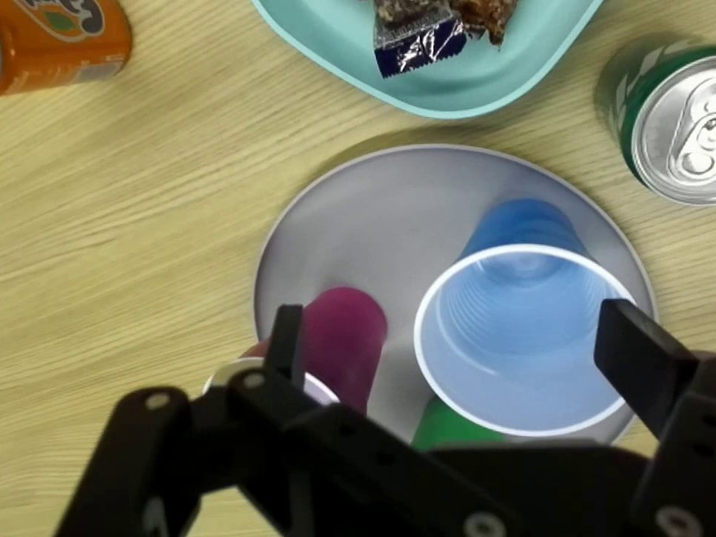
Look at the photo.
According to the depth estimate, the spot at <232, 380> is 11.5 cm from the camera.
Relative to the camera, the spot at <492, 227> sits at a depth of 28.2 cm.
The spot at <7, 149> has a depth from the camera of 41.3 cm.
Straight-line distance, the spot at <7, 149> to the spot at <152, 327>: 17.3 cm.
